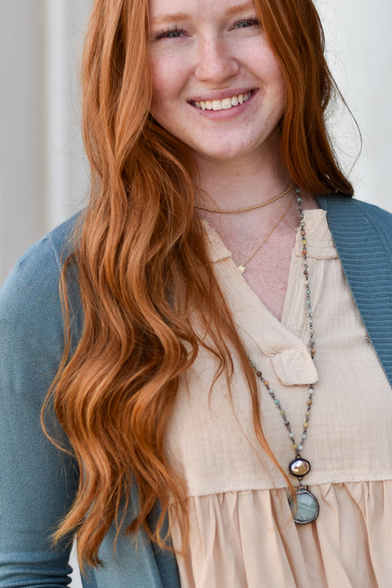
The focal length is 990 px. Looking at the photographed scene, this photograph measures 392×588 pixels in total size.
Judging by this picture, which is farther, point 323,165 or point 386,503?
point 323,165

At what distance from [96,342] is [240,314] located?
249 millimetres

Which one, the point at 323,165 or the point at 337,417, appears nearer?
the point at 337,417

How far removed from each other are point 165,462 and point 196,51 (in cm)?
66

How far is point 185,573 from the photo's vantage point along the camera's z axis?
1529 millimetres

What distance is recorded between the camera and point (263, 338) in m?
1.60

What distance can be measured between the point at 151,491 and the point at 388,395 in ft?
1.37

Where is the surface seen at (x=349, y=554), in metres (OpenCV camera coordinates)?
(0.24, 0.41, 1.53)

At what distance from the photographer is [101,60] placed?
1638mm

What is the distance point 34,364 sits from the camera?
5.03ft

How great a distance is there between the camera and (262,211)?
70.5 inches

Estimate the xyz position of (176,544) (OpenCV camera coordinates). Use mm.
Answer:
(-31, 386, 1511)

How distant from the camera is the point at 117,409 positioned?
1521 millimetres

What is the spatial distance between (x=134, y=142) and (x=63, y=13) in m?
3.50

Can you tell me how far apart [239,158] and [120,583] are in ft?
2.49

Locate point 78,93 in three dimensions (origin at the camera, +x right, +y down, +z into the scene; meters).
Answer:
(-0.22, -0.38, 1.88)

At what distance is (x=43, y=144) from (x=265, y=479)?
390 centimetres

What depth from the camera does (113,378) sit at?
1517 millimetres

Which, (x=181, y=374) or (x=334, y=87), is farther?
(x=334, y=87)

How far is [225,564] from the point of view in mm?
1490

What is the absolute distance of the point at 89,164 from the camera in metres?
1.74
